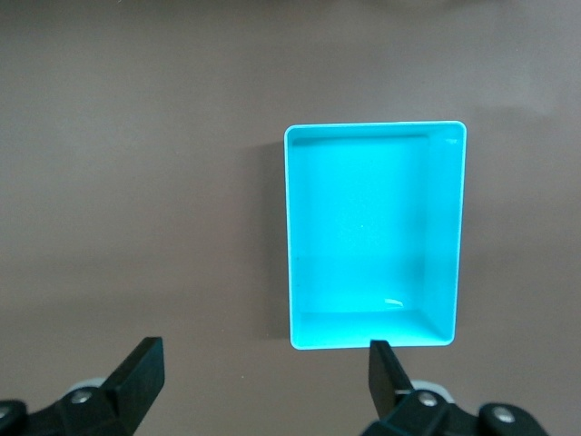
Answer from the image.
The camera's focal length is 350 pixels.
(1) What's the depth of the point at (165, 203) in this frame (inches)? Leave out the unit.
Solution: 22.8
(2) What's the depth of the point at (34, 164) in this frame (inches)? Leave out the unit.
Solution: 22.4
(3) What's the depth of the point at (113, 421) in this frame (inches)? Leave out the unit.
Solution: 3.7
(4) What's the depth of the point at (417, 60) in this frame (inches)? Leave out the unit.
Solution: 21.3
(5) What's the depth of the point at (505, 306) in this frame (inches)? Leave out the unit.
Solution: 23.8
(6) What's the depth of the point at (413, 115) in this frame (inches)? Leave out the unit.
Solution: 21.8
